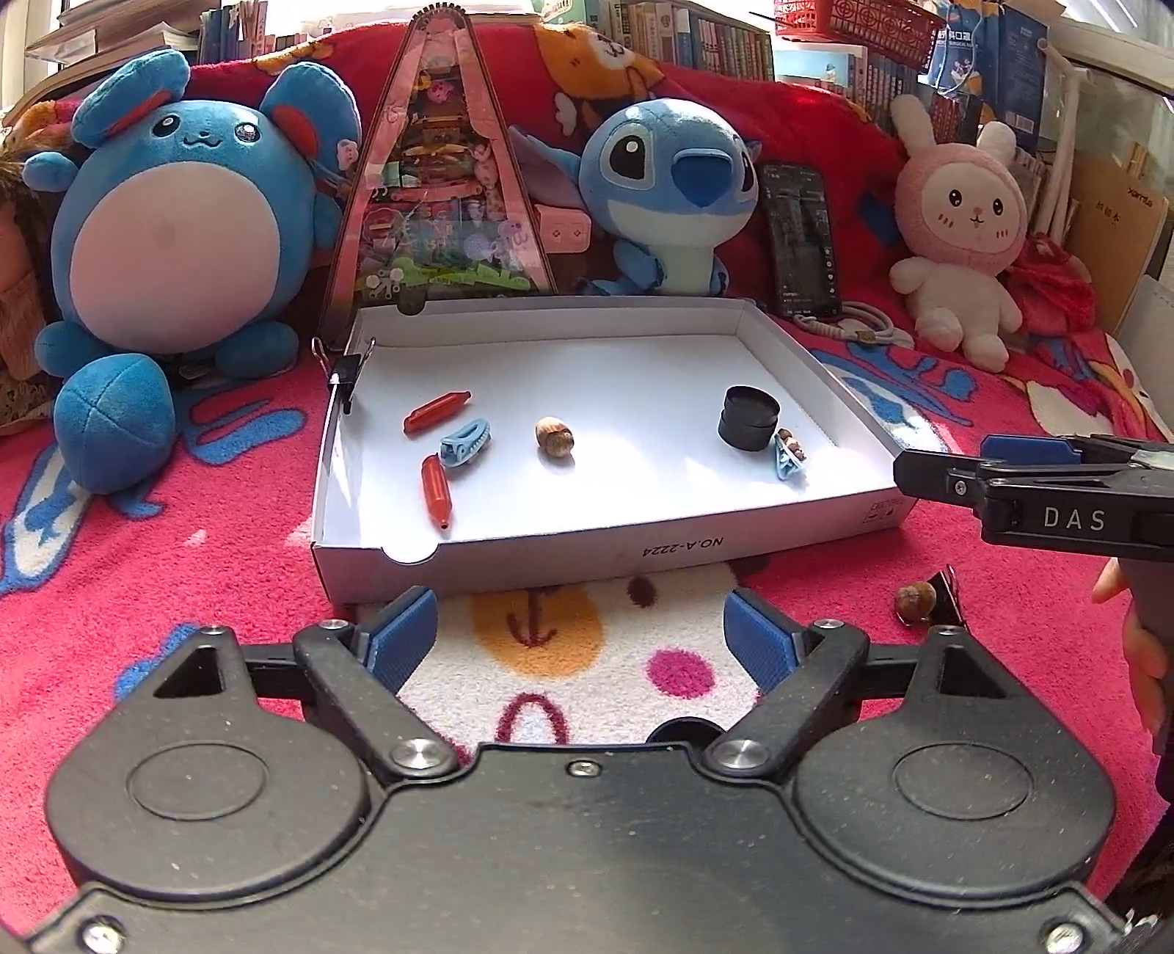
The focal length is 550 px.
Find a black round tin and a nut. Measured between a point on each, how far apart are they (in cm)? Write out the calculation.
Black round tin: pixel (748, 416), depth ≈ 30.4 cm
Nut: pixel (554, 438), depth ≈ 28.0 cm
Difference across the image ≈ 11.1 cm
Depth difference = 30.4 − 28.0 = 2.4 cm
Total distance = √(difference across the image² + depth difference²) = √(11.1² + 2.4²) = 11.4 cm
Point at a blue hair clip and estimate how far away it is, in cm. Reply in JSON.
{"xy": [463, 440], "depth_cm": 26.8}
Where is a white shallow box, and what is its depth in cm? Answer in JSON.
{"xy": [507, 564], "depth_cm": 20.6}
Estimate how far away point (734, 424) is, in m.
0.310
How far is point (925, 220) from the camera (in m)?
0.462
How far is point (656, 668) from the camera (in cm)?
19.9
